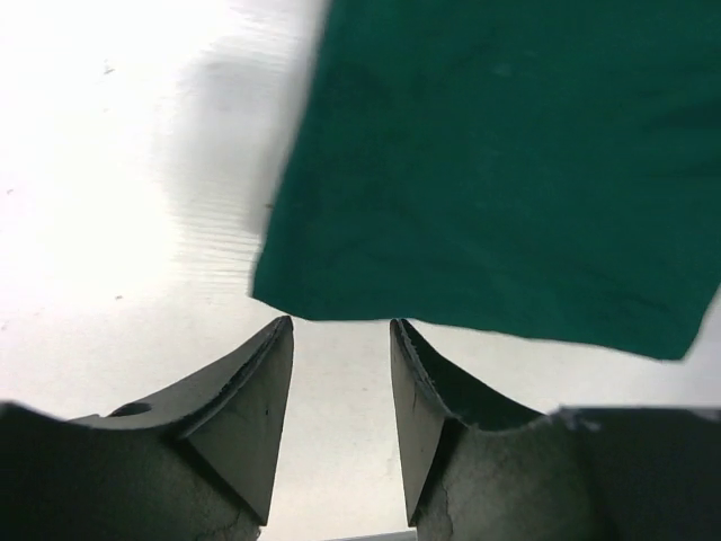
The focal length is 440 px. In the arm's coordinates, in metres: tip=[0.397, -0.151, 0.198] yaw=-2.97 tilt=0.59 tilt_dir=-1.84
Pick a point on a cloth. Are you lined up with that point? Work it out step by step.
Cloth: at (504, 168)
Where the gripper would land: (292, 227)
Error right in the image ~ 0.147 m
Error up in the image ~ 0.031 m
Image right, in the arm's axes = (cos(yaw), sin(yaw)) = (cos(-2.97), sin(-2.97)) = (-0.985, -0.171)
Image up, in the arm's axes = (-sin(yaw), cos(yaw)) = (0.171, -0.985)
Move = error right * image right + error up * image up = 0.147 * (-0.985, -0.171) + 0.031 * (0.171, -0.985) = (-0.139, -0.056) m
Target = tip + move = (0.397, -0.151) + (-0.139, -0.056) = (0.258, -0.207) m
Distance to move = sqrt((-0.139)**2 + (-0.056)**2) = 0.150 m
Lined up (within 0.02 m)? 0.150 >= 0.02, so no
